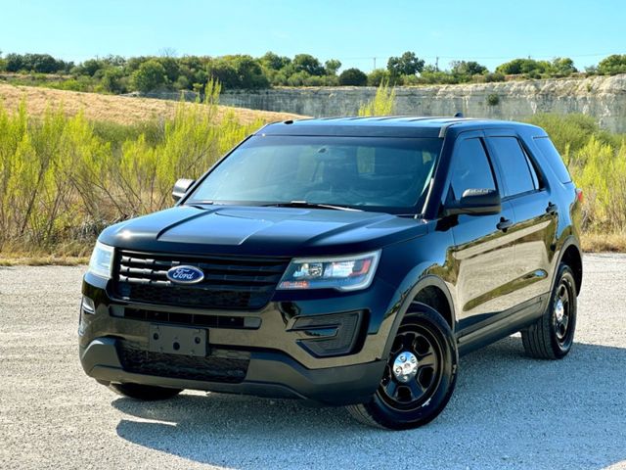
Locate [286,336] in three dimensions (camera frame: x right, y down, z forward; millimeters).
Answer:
(-135, 510, 5133)

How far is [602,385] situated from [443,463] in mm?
2457

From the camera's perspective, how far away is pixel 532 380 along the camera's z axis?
7297mm

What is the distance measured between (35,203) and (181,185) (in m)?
8.67

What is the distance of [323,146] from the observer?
22.2 feet

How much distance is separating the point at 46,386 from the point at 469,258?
2897 millimetres

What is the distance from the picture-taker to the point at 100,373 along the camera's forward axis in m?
5.60

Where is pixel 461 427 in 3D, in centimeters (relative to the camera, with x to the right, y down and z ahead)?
(85, 111, 588)

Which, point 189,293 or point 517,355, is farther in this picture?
point 517,355

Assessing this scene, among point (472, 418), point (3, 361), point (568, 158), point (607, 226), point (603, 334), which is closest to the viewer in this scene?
point (472, 418)

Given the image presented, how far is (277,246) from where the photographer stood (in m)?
5.24

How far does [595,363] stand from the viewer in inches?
313

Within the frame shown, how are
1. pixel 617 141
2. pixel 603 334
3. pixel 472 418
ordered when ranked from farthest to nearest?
1. pixel 617 141
2. pixel 603 334
3. pixel 472 418

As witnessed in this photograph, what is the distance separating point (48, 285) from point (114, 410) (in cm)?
564

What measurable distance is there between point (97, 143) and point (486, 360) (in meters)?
10.5

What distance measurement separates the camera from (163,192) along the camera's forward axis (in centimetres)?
1692

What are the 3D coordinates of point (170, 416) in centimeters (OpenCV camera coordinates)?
(-84, 107, 603)

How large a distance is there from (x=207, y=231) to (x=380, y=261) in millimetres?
943

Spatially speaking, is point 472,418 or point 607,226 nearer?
point 472,418

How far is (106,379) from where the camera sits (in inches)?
223

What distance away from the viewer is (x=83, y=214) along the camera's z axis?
51.8ft

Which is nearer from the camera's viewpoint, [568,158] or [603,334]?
[603,334]

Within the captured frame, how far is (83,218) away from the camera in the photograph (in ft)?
51.2
